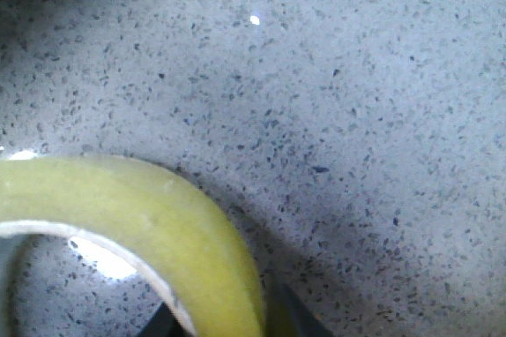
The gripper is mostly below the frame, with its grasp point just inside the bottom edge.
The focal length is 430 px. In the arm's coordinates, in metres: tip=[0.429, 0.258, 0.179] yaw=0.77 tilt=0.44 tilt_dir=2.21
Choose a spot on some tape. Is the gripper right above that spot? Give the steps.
Tape: pixel (130, 206)
Where the gripper would land: (232, 320)
Error right in the image ≈ -0.023 m
Error up in the image ≈ 0.029 m
Image right, in the arm's axes = (cos(yaw), sin(yaw)) = (cos(0.77), sin(0.77)) = (0.718, 0.696)
Image up, in the arm's axes = (-sin(yaw), cos(yaw)) = (-0.696, 0.718)
Move = error right * image right + error up * image up = -0.023 * (0.718, 0.696) + 0.029 * (-0.696, 0.718) = (-0.037, 0.005) m
New position = tip + move = (0.429, 0.258) + (-0.037, 0.005) = (0.392, 0.263) m
Distance to move = sqrt((-0.037)^2 + 0.005^2) = 0.037 m
Lined up (within 0.02 m)? 0.037 >= 0.02, so no
